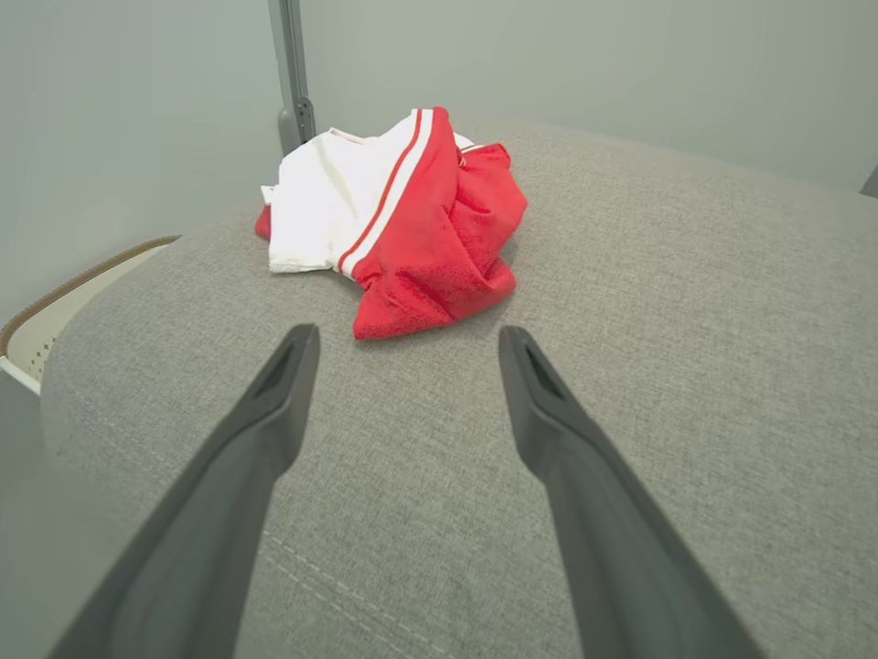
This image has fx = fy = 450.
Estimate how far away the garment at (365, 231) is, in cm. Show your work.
Actual size ≈ 15.0 cm
Edges: (269, 254), (523, 196)
Size in the image = √((523 - 269)² + (254 - 196)²) = 261 px
Depth = focal length · actual size / size in the image = 450 · 15.0 / 261 = 25.9 cm
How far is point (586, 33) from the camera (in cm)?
63.8
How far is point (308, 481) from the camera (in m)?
0.187
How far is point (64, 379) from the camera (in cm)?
24.2
